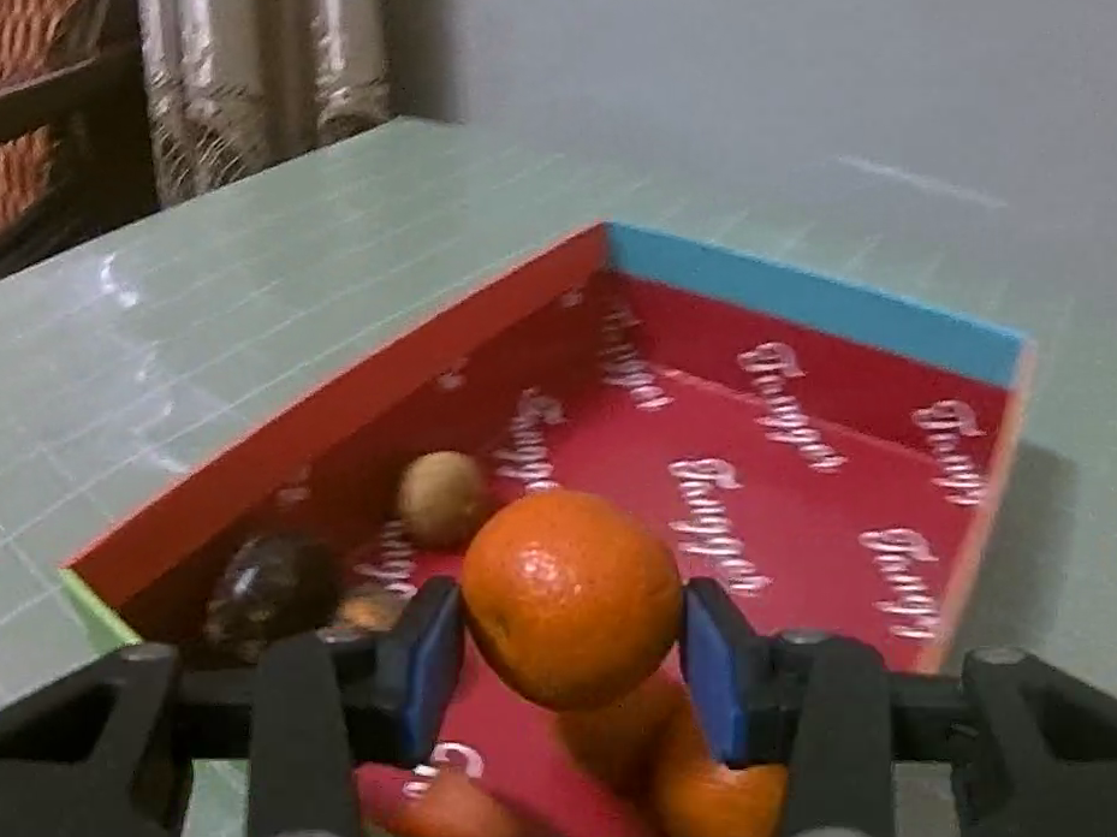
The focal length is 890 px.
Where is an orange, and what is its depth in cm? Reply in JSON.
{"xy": [570, 591], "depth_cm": 12.4}
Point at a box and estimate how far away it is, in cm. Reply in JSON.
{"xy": [810, 433], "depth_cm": 31.7}
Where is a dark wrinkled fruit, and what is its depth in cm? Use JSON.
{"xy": [277, 586], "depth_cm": 19.7}
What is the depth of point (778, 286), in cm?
31.1
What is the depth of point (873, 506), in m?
0.283
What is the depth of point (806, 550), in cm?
26.7
